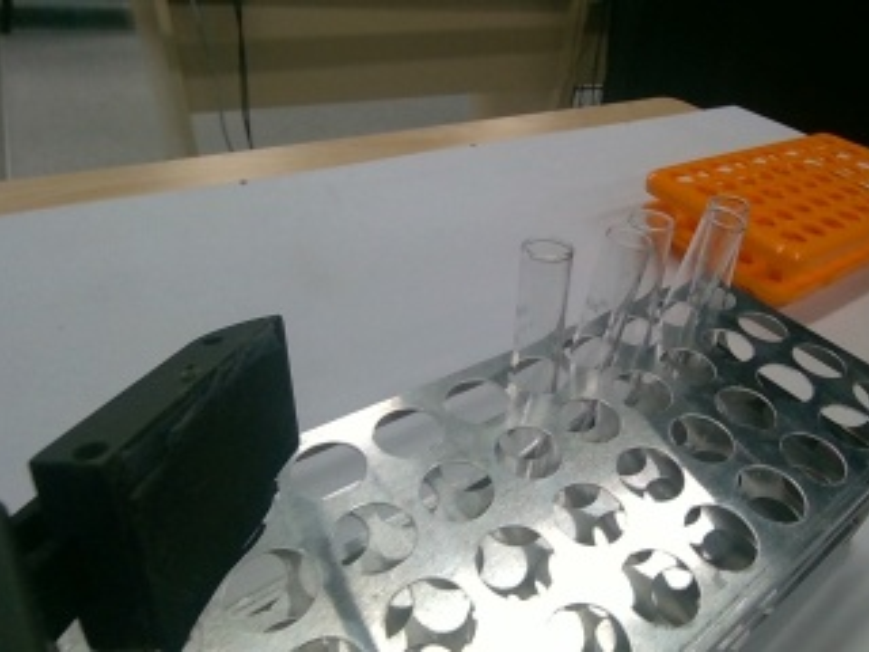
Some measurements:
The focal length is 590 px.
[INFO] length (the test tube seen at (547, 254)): 0.046 m.
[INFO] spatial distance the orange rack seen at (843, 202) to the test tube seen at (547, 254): 0.326 m.
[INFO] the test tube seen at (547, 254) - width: 0.014 m.
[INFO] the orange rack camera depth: 0.403 m.
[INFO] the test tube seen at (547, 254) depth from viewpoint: 0.167 m.
